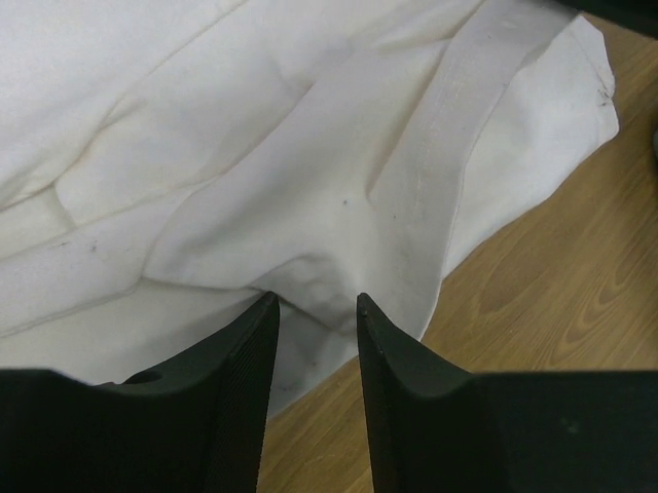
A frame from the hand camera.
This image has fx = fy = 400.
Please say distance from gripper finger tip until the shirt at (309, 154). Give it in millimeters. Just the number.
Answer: 53
